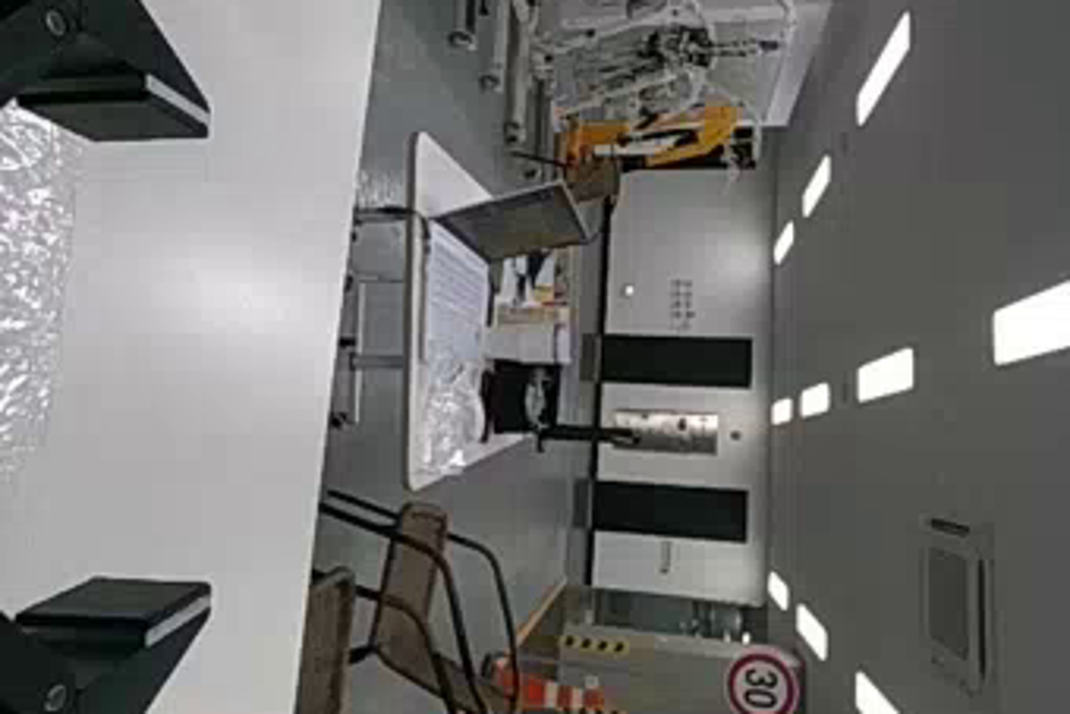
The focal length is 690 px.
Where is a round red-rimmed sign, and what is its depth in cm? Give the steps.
Pixel: (763, 693)
Endpoints: (728, 687), (797, 687)
Size in the image = 797 − 728 = 69 px
Physical size ≈ 43.2 cm
Depth = focal length × physical size / size in the image = 690 × 43.2 / 69 = 432.0 cm
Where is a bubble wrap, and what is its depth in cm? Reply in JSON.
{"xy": [14, 174], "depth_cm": 32.4}
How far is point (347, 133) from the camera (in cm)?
64.0
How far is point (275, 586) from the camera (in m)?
0.55
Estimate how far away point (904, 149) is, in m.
4.93
